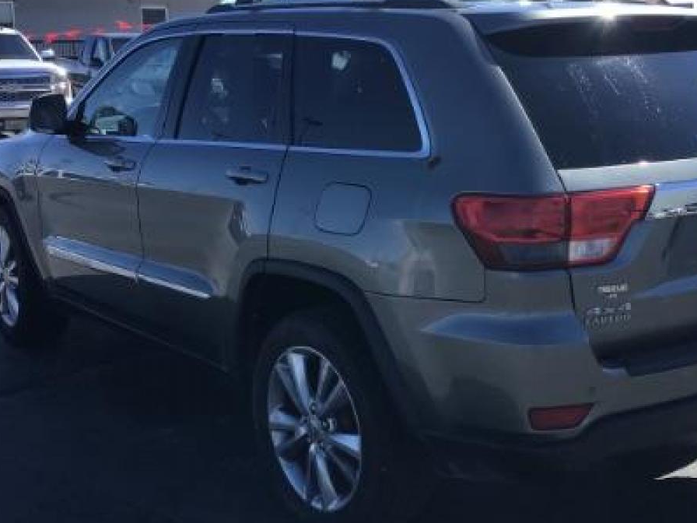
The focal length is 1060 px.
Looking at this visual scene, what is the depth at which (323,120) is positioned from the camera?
153 inches

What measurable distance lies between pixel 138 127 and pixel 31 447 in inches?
60.5

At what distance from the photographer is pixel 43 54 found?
21039 millimetres

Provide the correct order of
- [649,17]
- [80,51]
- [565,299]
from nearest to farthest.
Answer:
[565,299] → [649,17] → [80,51]

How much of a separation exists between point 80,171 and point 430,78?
8.01ft

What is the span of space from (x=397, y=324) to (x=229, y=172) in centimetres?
115

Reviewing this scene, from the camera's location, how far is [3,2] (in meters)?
33.6

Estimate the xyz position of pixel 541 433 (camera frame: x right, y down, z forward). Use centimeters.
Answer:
(58, 51, 313)

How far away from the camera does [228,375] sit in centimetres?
448

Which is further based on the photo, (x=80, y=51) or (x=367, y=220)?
(x=80, y=51)

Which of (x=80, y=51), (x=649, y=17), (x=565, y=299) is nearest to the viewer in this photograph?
(x=565, y=299)

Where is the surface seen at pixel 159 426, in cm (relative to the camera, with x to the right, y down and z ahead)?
(-90, 79, 507)

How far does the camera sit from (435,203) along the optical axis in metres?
3.25

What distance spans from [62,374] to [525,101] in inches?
139

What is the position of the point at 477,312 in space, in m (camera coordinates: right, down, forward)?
(0.39, 0.15, 3.16)

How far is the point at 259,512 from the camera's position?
414cm

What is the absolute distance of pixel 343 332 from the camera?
3.68m

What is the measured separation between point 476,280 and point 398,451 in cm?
75

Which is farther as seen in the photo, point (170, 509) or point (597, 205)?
point (170, 509)

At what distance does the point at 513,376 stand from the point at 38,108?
3.39m

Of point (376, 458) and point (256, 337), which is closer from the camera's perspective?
point (376, 458)

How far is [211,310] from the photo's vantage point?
434cm

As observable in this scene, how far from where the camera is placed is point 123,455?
4740 millimetres
